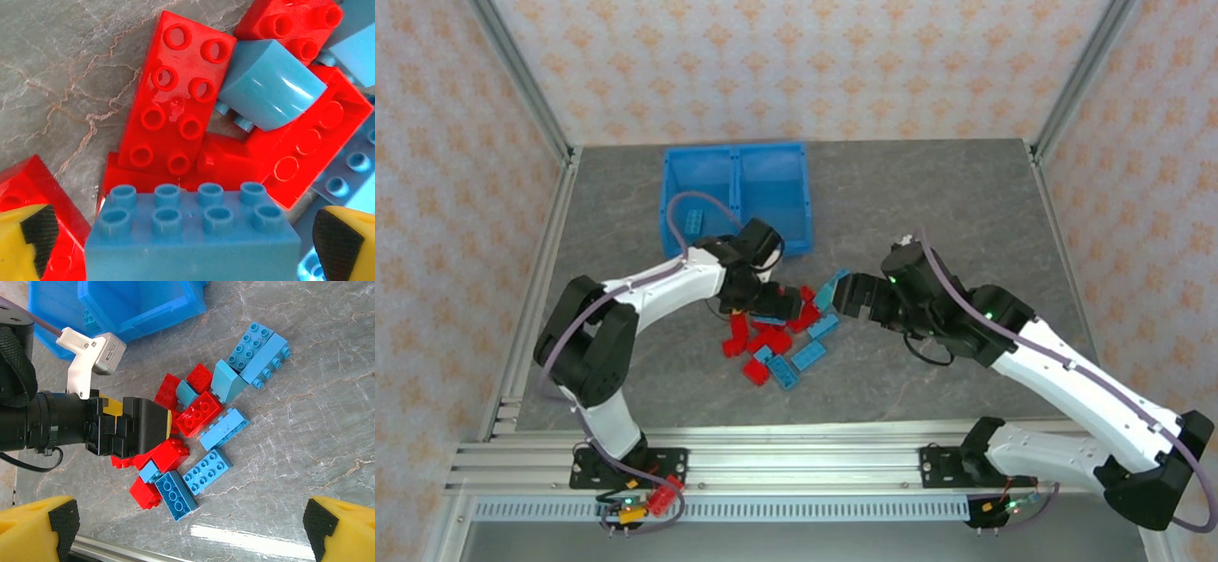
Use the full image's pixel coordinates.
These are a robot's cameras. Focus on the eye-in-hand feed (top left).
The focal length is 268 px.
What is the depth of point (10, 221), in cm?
7.6
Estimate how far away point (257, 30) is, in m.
0.11
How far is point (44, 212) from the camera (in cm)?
8.6
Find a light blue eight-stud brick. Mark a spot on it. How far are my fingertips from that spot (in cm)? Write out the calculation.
Where the fingertips would meet: at (185, 217), depth ≈ 9.4 cm
Light blue eight-stud brick: at (192, 227), depth ≈ 8.3 cm
Forward = object depth − fingertip depth = 8.3 − 9.4 = -1.1 cm
Right of the fingertips ≈ 0.2 cm
Down from the fingertips ≈ -0.1 cm
Total distance = √(forward² + right² + down²) = √((-1.1)² + 0.2² + (-0.1)²) = 1.1 cm
